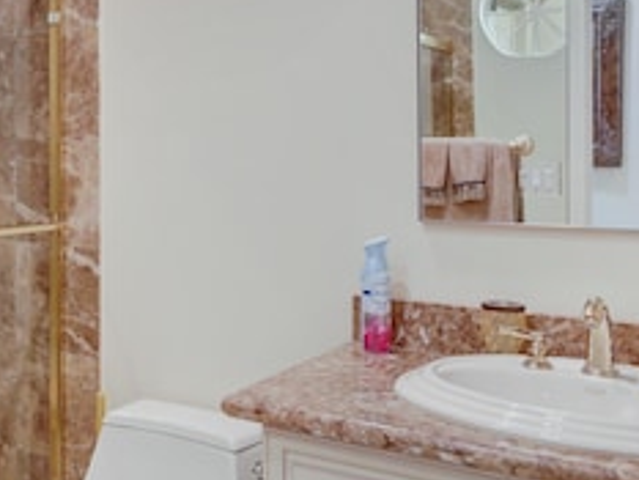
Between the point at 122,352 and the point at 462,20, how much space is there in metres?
1.22

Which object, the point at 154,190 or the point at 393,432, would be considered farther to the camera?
the point at 154,190

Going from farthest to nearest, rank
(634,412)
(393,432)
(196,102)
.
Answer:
(196,102), (634,412), (393,432)

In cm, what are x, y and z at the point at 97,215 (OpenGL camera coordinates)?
(-63, 7, -235)

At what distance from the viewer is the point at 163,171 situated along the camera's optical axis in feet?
7.34

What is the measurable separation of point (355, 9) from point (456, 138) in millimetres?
372

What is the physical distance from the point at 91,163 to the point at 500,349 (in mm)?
1171

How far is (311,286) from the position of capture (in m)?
2.09

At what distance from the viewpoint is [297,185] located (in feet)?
6.84

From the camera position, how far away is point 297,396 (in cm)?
153

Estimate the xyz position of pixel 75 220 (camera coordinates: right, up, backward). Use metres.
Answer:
(-0.70, 0.05, -2.38)

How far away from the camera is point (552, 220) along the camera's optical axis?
1887mm

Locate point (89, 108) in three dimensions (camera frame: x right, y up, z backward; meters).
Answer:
(-0.65, 0.37, -2.33)

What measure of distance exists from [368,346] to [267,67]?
709 millimetres

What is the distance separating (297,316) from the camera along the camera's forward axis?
6.93ft

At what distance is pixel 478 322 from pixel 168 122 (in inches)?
35.6

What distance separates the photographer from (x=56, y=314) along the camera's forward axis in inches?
95.2

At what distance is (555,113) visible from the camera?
1.89 metres

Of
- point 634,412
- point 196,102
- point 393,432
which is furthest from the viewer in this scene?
point 196,102

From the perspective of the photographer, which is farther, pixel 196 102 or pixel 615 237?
pixel 196 102

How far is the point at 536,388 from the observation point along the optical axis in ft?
5.68

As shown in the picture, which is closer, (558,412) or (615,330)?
(558,412)

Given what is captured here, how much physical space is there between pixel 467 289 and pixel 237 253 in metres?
0.55
